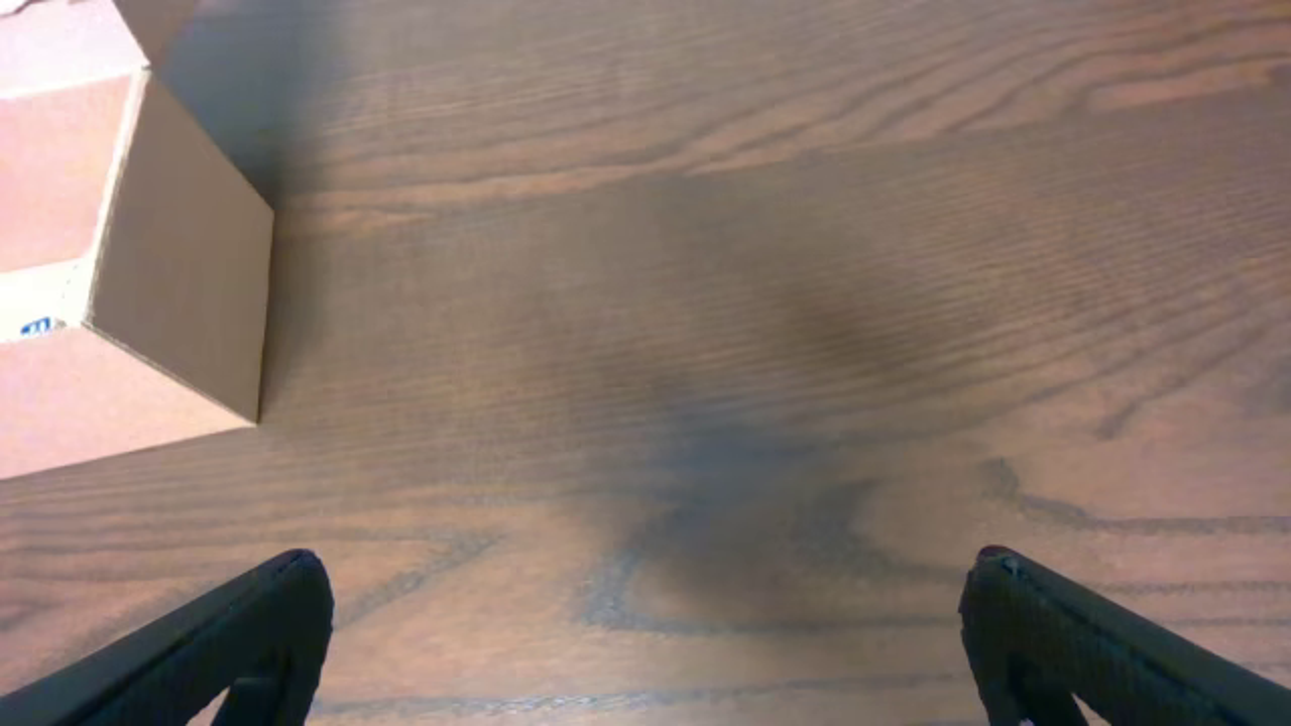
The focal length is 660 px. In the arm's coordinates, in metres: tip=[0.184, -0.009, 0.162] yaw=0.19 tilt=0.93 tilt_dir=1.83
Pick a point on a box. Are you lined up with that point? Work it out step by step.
Box: at (136, 220)
Where the gripper would land if it went straight down: (681, 670)
Offset right in the picture ≈ -0.208 m
Offset up in the picture ≈ 0.154 m
Picture right, in the arm's axes = (cos(yaw), sin(yaw)) = (cos(0.19), sin(0.19)) = (0.982, 0.189)
Picture up, in the arm's axes = (-sin(yaw), cos(yaw)) = (-0.189, 0.982)
Move = offset right · picture right + offset up · picture up = -0.208 · (0.982, 0.189) + 0.154 · (-0.189, 0.982) = (-0.233, 0.112) m
Goal = tip + move = (0.184, -0.009) + (-0.233, 0.112) = (-0.049, 0.103) m
Length of the move = √((-0.233)² + 0.112²) = 0.259 m
Lined up (within 0.02 m)? 0.259 ≥ 0.02, so no
